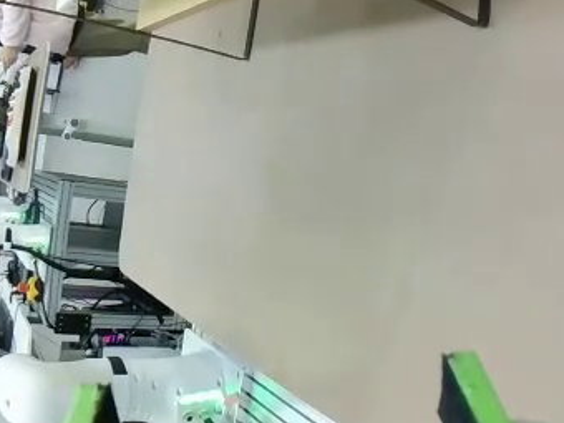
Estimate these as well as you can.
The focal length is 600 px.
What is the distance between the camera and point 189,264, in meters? 0.876 m.
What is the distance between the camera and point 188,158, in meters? 0.911 m.
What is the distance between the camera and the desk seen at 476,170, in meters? 0.459 m.
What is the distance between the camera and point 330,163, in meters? 0.617 m.
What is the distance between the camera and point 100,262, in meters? 2.357 m.
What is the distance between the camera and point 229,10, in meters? 0.841 m.
